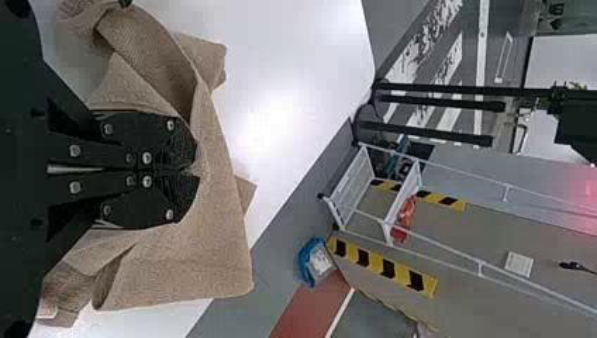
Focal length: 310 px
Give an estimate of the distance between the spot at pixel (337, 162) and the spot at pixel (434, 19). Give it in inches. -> 74.6 in.
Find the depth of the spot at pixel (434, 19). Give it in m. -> 2.949 m.
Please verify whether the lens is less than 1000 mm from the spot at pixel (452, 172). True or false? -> False.
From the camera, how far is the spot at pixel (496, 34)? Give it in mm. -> 5161 mm.
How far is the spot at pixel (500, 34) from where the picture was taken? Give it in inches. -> 212.8 in.
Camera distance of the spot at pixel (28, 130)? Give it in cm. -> 9.2 cm.
